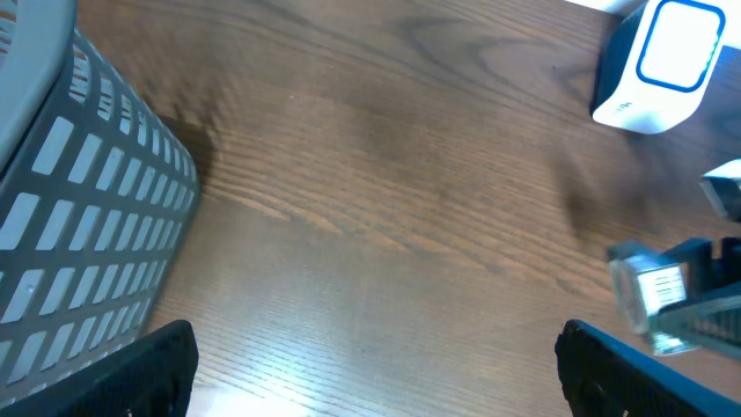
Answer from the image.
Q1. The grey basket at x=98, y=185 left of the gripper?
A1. yes

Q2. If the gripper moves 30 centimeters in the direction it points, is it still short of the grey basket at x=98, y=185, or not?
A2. no

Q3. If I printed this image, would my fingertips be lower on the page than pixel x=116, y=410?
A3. no

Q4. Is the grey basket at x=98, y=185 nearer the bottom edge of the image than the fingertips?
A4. no

